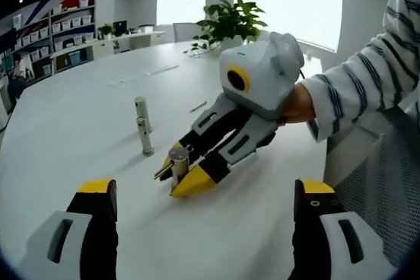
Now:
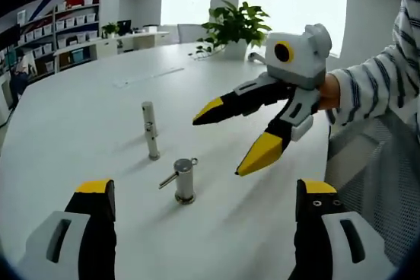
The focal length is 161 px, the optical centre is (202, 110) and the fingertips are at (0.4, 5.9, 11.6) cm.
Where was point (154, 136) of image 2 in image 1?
[147, 132]
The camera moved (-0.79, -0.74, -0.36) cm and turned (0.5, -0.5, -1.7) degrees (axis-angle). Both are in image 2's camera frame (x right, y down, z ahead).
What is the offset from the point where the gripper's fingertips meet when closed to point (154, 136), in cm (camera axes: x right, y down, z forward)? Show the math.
Match in image 1: (147, 132)
Lens distortion: small
Corrected for the turn = (147, 132) rotated by (-0.5, 0.5, 1.7) degrees = (148, 132)
Parallax in x = 148 - 154 = -6 px, too small to triangulate
Estimated depth: about 21.6 cm
Right of the camera: about -6.7 cm
Down from the camera: about 3.6 cm
Offset = (right, down, depth) - fingertips = (-6.7, 3.6, 21.6) - (0.4, 5.9, 11.6) = (-7.1, -2.3, 10.0) cm
Between the fingers? no
